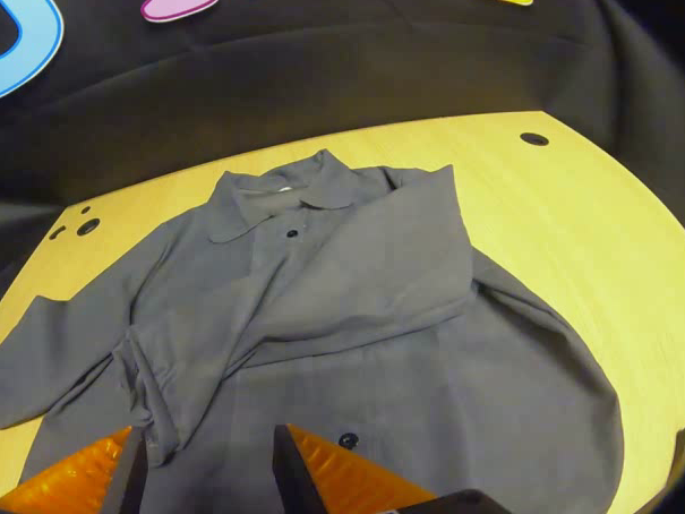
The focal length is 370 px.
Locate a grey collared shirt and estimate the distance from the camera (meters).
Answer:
(331, 350), 0.299 meters

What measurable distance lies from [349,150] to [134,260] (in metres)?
0.408

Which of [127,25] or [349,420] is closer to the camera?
[349,420]

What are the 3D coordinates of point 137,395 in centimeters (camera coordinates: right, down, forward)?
(-17.7, 14.6, 26.9)

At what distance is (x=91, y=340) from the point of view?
0.328 metres

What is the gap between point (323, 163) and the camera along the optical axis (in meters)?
0.526

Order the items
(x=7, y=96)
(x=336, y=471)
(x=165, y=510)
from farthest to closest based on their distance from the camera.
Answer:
(x=7, y=96) > (x=165, y=510) > (x=336, y=471)

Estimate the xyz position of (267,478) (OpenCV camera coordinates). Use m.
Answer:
(-0.038, 0.179, 0.214)

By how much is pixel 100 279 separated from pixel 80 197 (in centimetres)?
30.8

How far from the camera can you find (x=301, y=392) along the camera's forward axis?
0.273 metres

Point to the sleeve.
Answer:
[49, 371]

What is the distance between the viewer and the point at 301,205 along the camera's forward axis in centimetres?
48.2

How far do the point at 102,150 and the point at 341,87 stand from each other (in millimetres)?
449

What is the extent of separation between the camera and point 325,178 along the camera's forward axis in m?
0.503

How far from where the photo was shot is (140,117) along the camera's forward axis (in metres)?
0.505

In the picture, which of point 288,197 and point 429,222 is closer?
point 429,222

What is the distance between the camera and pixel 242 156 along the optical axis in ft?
2.100

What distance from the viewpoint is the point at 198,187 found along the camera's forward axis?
58.1 cm

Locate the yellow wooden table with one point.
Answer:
[602, 237]

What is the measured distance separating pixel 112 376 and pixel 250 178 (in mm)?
382
